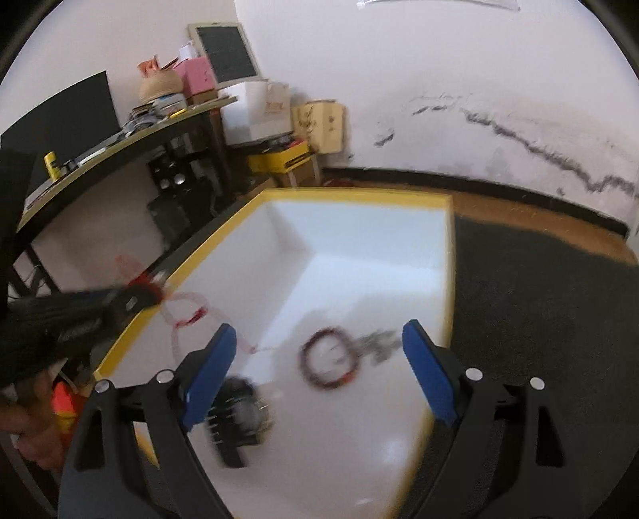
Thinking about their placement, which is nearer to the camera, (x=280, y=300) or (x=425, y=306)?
(x=425, y=306)

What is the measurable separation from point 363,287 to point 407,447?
19.0 cm

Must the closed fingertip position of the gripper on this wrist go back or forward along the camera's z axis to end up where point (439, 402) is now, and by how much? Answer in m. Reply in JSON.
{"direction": "back", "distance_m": 0.060}

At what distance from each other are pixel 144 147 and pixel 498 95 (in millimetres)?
1636

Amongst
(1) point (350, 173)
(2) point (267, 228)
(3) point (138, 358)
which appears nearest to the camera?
(3) point (138, 358)

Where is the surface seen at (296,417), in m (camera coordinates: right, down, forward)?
(-0.022, 0.141, 0.190)

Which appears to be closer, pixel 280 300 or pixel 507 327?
pixel 507 327

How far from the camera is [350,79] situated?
1178mm

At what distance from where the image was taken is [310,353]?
24.1 centimetres

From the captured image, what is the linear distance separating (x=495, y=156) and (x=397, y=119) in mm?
631

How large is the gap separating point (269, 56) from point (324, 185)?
106.6 centimetres

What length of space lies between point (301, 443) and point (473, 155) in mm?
1551

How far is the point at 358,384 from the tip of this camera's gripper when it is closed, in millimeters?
114

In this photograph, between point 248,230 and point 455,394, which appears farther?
point 248,230

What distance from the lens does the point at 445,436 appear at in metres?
0.150

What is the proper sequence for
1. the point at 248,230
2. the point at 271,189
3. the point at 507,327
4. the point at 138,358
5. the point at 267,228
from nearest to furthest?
1. the point at 138,358
2. the point at 507,327
3. the point at 248,230
4. the point at 267,228
5. the point at 271,189

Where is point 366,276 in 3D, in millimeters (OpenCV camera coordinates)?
(57, 18, 307)

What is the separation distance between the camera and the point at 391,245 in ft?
0.941

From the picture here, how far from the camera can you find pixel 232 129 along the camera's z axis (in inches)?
43.95

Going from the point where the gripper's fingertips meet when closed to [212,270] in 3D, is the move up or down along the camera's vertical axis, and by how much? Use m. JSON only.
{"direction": "up", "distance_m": 0.027}

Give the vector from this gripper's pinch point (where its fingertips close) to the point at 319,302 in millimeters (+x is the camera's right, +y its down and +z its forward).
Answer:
(-3, 11, 163)

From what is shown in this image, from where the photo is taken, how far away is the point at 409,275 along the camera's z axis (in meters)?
0.292

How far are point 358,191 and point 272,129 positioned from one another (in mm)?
1230

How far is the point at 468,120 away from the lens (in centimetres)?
102.7

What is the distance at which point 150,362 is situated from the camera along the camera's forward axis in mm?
192

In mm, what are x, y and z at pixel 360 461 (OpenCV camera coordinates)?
(32, 162, 149)

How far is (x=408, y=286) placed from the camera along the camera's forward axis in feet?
0.923
